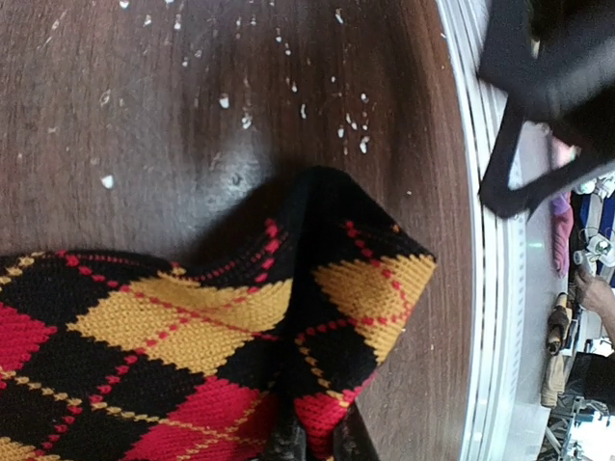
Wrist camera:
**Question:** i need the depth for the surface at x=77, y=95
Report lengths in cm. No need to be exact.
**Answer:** It's about 6 centimetres away.

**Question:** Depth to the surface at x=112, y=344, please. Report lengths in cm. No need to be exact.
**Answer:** About 7 centimetres.

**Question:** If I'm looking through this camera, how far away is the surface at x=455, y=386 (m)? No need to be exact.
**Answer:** The surface at x=455, y=386 sits about 0.18 metres away.

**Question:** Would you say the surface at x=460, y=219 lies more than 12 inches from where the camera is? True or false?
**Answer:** False

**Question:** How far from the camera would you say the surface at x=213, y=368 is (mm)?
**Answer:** I'd say 78 millimetres.

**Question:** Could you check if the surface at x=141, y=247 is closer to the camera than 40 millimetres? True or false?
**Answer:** False

